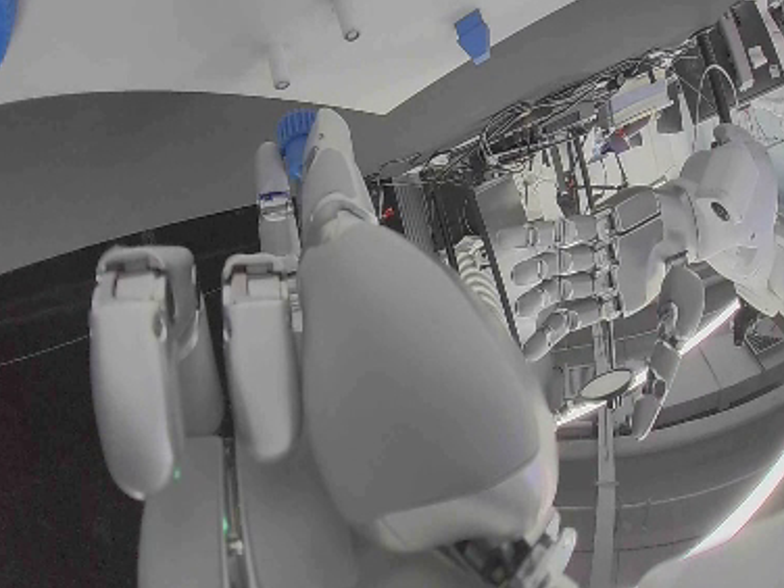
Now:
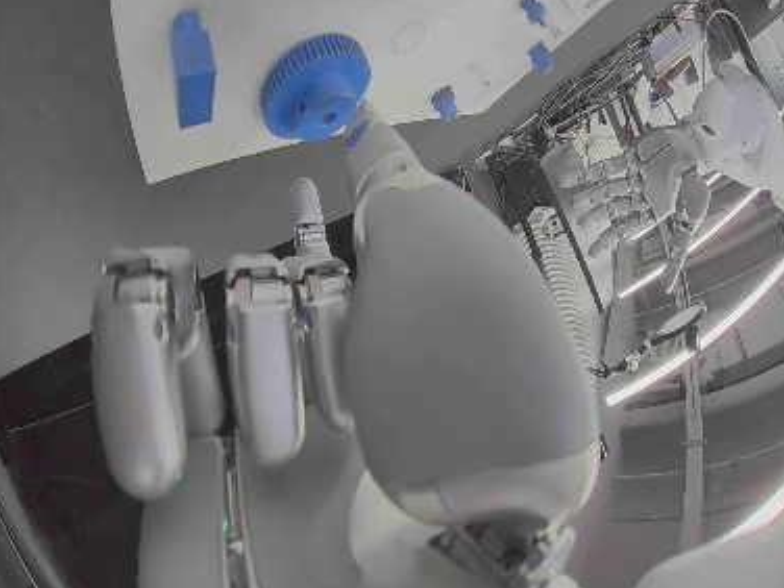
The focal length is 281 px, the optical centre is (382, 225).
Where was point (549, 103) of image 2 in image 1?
[494, 126]
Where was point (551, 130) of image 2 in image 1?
[492, 158]
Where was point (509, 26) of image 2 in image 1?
out of view
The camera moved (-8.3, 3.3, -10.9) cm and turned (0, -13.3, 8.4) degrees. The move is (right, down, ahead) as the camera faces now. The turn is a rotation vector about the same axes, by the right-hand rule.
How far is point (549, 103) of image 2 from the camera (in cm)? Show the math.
Match in image 1: (494, 126)
Lens distortion: too large to triangulate
Depth ~ 58.1 cm
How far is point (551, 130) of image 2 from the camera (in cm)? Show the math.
Match in image 1: (492, 158)
Lens distortion: too large to triangulate
Depth ~ 71.2 cm
